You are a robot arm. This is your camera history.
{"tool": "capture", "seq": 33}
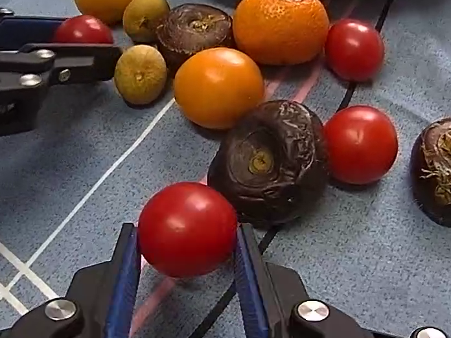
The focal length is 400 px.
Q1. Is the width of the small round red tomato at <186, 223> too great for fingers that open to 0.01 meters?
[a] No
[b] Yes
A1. b

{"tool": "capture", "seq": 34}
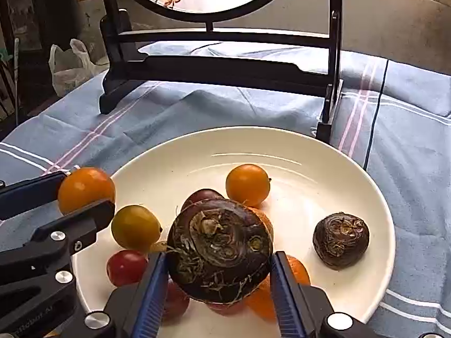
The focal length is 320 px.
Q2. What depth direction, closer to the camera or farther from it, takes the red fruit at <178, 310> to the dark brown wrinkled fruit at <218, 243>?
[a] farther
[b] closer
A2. b

